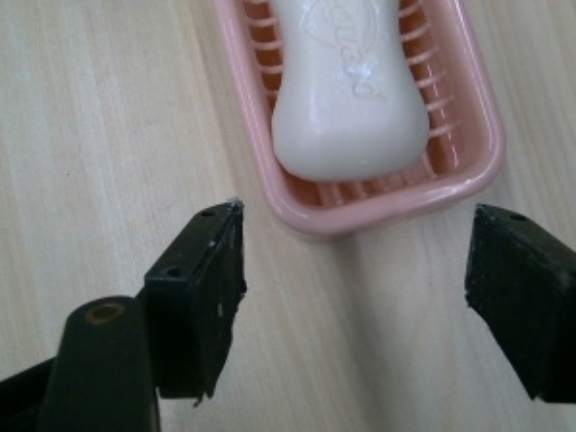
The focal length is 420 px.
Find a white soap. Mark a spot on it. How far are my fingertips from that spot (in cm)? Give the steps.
Where the fingertips would meet: at (348, 224), depth ~ 11.2 cm
White soap: at (347, 85), depth ~ 12.7 cm
Forward = object depth - fingertip depth = 12.7 - 11.2 = 1.5 cm
Right of the fingertips ~ 0.1 cm
Down from the fingertips ~ -4.1 cm
Total distance = sqrt(forward**2 + right**2 + down**2) = sqrt(1.5**2 + 0.1**2 + (-4.1)**2) = 4.4 cm
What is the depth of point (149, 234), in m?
0.17
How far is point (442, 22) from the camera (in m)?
0.15
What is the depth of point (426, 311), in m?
0.17
